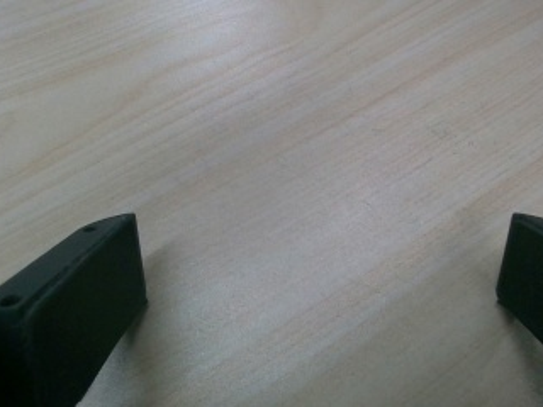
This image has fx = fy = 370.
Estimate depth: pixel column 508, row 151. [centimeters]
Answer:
13.5
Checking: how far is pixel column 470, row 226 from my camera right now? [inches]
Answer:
4.9
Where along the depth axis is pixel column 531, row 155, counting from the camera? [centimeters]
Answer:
13.4
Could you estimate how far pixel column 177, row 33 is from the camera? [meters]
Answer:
0.164
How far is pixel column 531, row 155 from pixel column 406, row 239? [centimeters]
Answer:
6.2
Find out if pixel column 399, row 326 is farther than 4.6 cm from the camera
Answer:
yes
